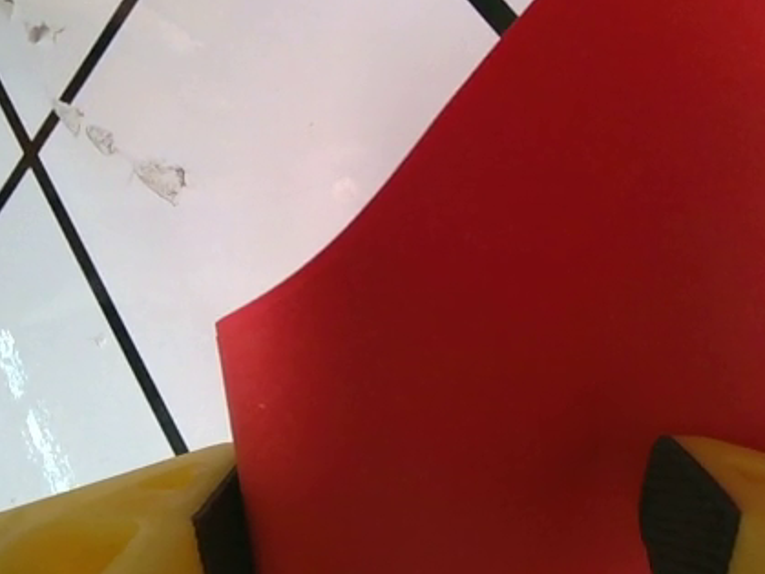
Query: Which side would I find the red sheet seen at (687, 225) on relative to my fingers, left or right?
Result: right
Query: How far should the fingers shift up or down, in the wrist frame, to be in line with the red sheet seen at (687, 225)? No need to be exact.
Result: 30 millimetres up
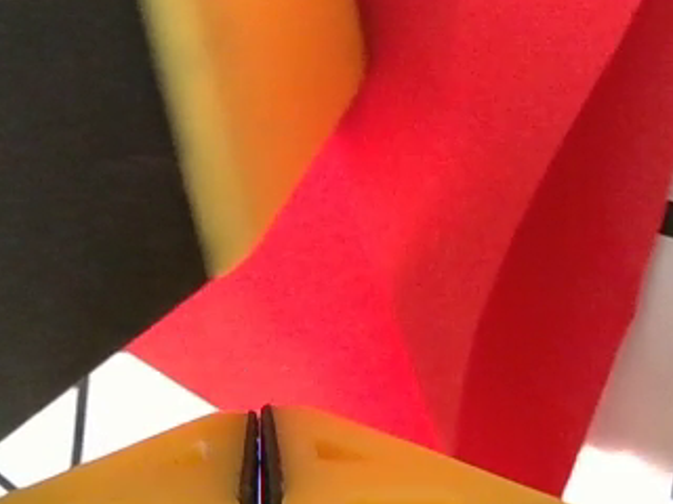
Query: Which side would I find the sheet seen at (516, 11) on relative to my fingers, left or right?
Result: right
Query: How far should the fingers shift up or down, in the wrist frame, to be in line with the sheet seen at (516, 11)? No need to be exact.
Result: 42 millimetres up
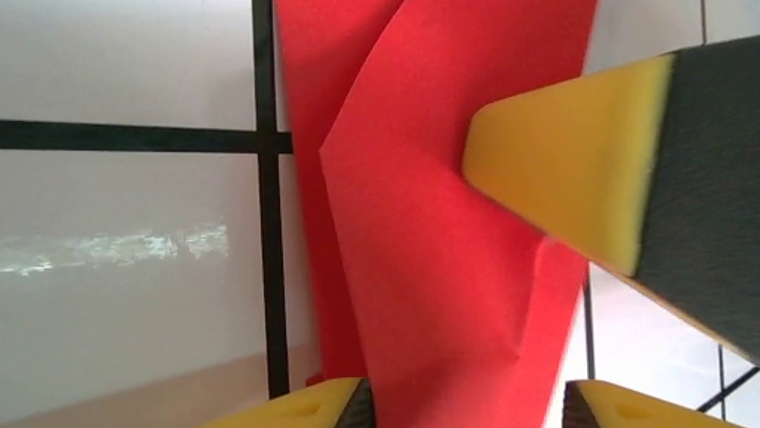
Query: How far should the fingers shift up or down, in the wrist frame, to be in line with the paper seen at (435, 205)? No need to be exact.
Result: 15 millimetres up
